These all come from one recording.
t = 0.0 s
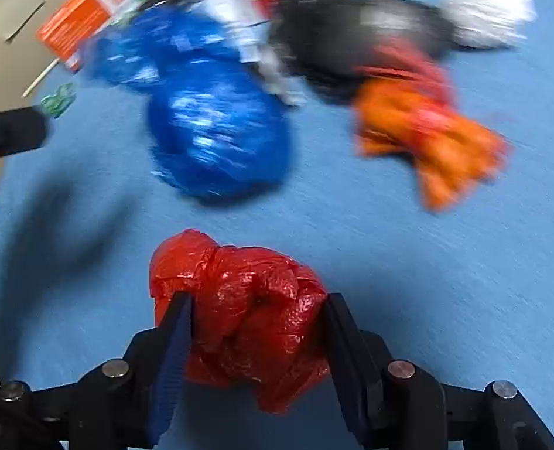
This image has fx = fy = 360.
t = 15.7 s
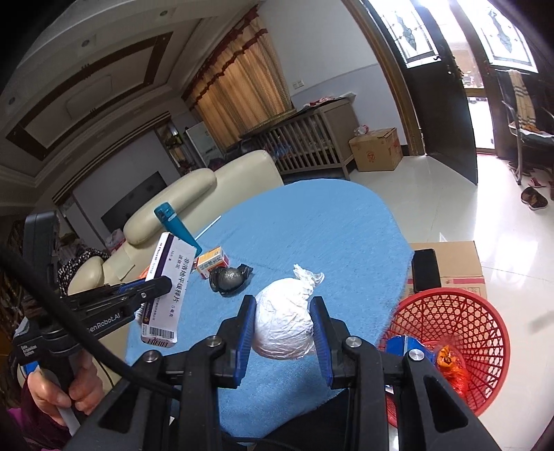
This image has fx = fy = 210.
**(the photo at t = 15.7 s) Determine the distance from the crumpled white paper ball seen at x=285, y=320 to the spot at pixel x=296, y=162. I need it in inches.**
102

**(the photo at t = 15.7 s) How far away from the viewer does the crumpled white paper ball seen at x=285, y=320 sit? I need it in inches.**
4

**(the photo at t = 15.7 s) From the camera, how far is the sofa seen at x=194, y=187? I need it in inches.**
36

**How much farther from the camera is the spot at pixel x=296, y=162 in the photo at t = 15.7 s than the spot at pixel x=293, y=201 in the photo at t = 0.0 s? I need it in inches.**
90

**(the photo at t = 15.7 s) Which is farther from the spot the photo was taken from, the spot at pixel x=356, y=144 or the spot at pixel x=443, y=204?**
spot at pixel x=356, y=144

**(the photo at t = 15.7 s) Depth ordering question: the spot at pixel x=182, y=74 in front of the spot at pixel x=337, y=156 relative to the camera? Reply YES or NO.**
NO

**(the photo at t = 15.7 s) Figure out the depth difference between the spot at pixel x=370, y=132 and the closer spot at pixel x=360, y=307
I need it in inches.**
69

